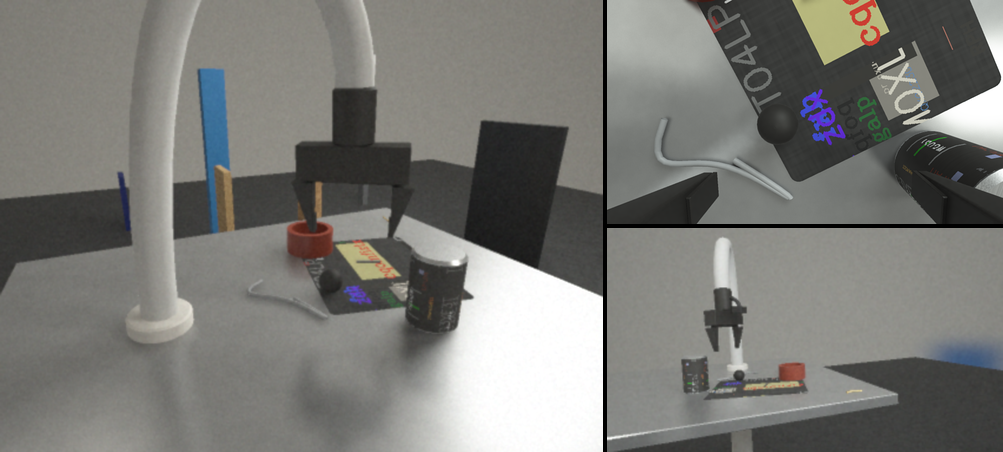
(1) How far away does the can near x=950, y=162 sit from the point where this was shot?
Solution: Estimated at 16.2 cm.
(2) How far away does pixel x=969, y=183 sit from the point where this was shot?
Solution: Estimated at 13.7 cm.
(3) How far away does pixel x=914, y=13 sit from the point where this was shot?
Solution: Estimated at 22.3 cm.
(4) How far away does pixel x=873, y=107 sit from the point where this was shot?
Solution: Estimated at 23.3 cm.
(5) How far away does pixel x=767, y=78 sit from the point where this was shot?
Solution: Estimated at 23.1 cm.
